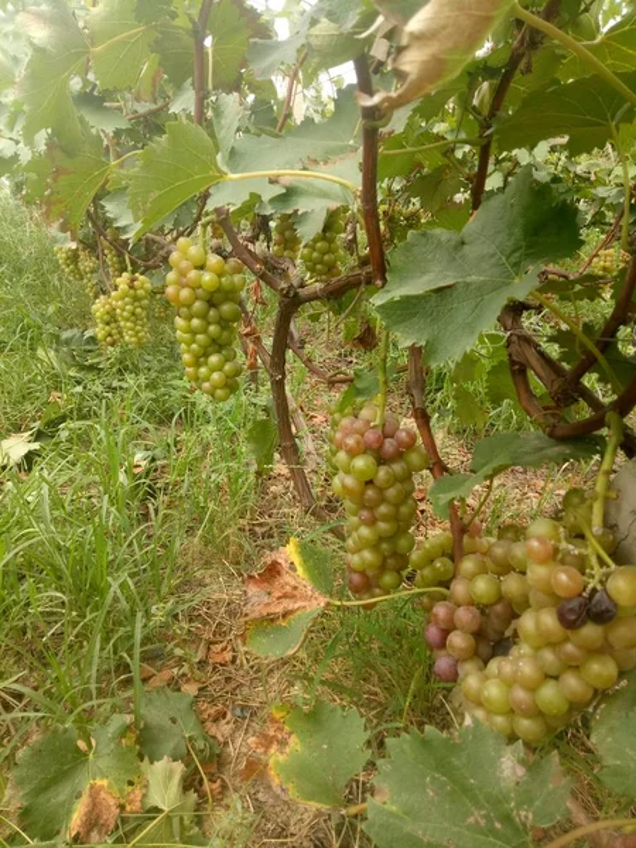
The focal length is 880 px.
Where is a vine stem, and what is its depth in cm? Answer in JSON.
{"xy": [290, 174], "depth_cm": 79.4}
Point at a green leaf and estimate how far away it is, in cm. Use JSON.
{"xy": [474, 269], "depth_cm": 72.5}
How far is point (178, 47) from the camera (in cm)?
109.7
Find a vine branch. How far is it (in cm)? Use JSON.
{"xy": [428, 438], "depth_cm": 86.5}
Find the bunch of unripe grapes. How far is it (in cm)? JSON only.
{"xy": [376, 498], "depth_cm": 84.2}
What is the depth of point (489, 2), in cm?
54.8
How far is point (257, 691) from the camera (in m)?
1.089
